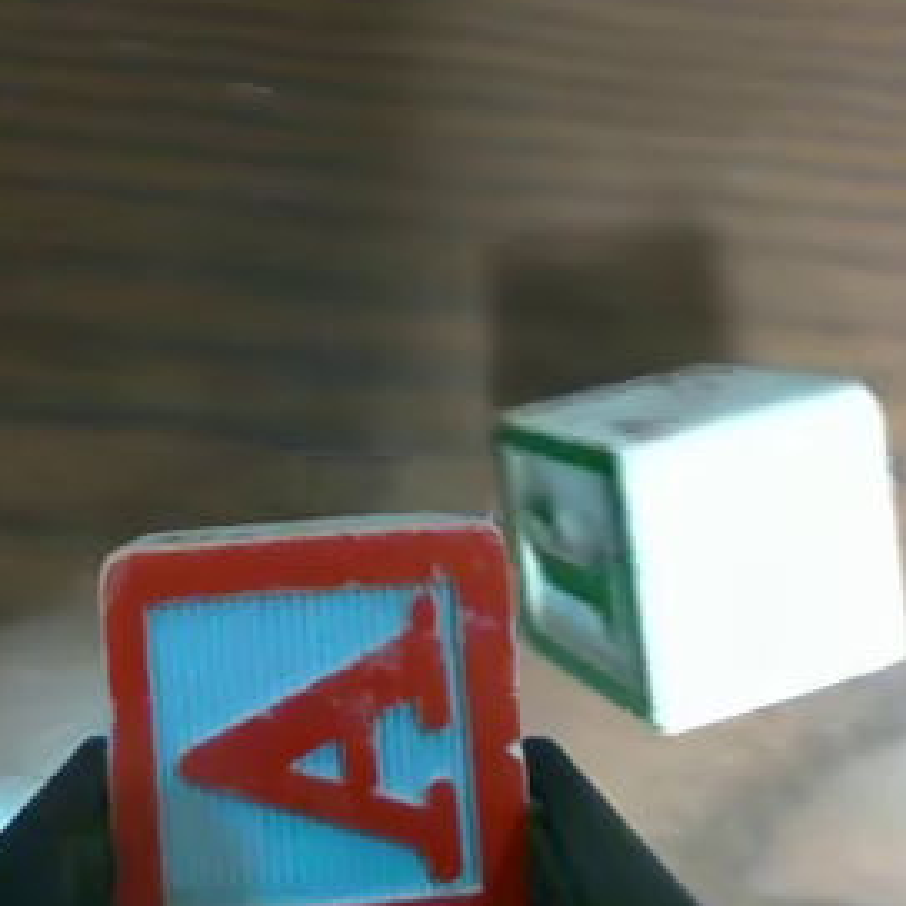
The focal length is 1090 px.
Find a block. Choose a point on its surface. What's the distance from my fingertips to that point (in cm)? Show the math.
Where the fingertips would meet: pixel (303, 801), depth: about 9.5 cm
Block: pixel (318, 787), depth: about 7.8 cm
Ahead = object depth - fingertip depth = 7.8 - 9.5 = -1.7 cm
Right of the fingertips: about 0.1 cm
Down from the fingertips: about -0.7 cm
Distance = sqrt(ahead^2 + right^2 + down^2) = sqrt((-1.7)^2 + 0.1^2 + (-0.7)^2) = 1.8 cm
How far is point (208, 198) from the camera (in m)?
0.119
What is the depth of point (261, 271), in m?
0.122
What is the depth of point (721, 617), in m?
0.108
